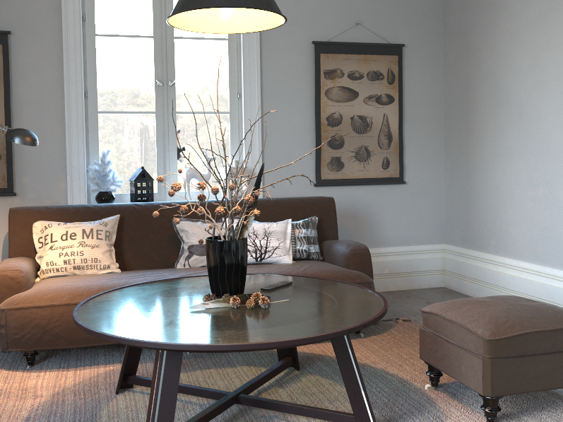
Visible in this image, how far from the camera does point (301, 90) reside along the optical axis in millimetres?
4887

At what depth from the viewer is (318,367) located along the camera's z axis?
3.26 m

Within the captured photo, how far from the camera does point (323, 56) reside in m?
4.87

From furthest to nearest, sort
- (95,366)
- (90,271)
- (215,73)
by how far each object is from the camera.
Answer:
(215,73) → (90,271) → (95,366)

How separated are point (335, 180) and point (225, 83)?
1156mm

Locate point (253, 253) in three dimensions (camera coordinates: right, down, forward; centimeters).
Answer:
(-17, 26, 387)

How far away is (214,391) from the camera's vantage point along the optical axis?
2737 mm

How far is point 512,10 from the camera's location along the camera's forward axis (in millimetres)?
4362

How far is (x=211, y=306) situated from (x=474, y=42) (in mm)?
3315

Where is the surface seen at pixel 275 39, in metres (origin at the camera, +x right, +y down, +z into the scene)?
(-0.05, -1.32, 4.80)

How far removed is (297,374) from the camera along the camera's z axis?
3168 millimetres

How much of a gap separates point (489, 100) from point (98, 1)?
296cm

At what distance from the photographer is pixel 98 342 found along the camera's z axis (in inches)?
129

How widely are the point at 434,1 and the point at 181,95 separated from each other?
2245mm

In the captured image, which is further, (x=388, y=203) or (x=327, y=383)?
(x=388, y=203)

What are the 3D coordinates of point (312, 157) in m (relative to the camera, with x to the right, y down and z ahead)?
(0.25, -0.43, 4.95)

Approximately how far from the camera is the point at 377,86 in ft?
16.5

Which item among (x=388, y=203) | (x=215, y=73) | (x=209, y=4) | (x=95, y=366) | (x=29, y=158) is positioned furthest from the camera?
(x=388, y=203)

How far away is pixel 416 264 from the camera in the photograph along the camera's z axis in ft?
17.2

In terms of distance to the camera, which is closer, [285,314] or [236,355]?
[285,314]

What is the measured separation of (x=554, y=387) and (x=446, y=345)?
437 millimetres

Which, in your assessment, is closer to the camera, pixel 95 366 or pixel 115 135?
pixel 95 366

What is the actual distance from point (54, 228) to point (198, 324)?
70.5 inches
